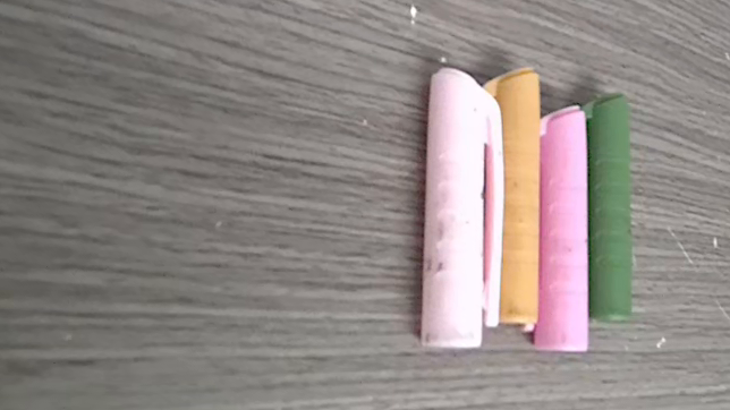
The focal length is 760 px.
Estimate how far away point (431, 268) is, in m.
0.168
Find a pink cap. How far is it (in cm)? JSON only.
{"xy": [465, 150], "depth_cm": 17.3}
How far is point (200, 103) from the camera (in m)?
0.145
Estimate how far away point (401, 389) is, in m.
0.167
